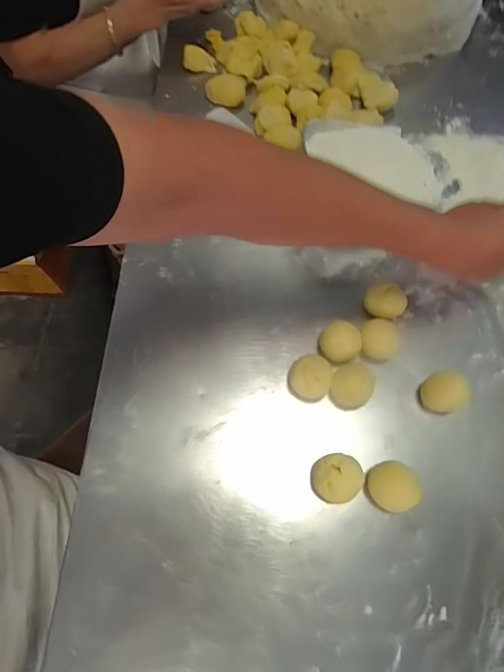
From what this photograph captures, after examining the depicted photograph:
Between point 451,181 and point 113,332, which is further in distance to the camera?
point 451,181

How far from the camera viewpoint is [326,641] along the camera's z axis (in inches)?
13.35

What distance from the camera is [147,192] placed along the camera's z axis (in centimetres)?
23.3

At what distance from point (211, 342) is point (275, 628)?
0.292 meters

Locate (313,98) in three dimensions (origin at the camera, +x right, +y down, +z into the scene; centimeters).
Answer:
(9.5, -36.8, 58.3)

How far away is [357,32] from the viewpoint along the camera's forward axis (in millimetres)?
590

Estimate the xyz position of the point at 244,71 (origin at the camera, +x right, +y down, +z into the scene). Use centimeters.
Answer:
(-1.2, -42.8, 60.9)

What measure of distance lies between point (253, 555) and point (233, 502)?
0.052 meters

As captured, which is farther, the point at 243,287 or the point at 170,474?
the point at 243,287

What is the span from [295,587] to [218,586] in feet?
0.239

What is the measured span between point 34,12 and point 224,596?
0.836m

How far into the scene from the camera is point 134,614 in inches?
13.72

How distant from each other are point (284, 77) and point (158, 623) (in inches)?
28.69

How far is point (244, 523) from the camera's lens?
1.237ft

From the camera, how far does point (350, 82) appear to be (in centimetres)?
58.1

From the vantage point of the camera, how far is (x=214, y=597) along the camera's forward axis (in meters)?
0.355

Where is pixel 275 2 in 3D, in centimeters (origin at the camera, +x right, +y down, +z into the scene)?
(4.0, -56.1, 63.3)

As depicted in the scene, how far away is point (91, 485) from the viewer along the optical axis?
0.382 m

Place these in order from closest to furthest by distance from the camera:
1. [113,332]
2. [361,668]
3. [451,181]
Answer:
[361,668] → [113,332] → [451,181]

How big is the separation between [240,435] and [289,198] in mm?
253

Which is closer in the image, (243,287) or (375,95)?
(243,287)

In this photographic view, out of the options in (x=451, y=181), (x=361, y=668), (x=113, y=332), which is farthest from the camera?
(x=451, y=181)

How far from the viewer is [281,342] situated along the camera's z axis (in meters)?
0.452
